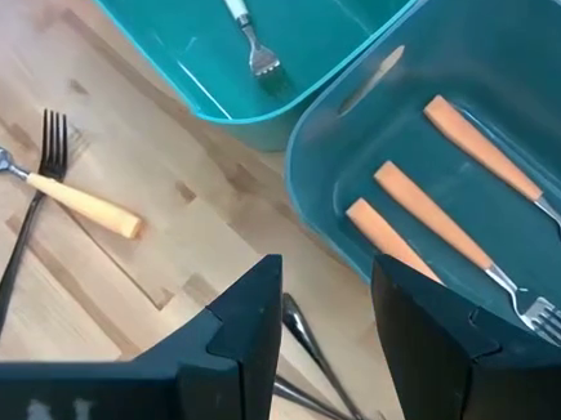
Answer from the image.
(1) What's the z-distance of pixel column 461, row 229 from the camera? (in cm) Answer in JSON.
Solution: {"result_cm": 31.0}
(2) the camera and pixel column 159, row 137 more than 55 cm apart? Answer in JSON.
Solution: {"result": false}
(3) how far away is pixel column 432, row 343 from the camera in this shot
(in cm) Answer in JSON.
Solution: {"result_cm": 7.4}
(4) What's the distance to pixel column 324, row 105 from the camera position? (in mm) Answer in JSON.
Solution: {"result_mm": 235}
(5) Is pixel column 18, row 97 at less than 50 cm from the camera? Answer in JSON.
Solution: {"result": true}
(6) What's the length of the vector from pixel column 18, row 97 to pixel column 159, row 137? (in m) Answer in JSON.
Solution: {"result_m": 0.142}
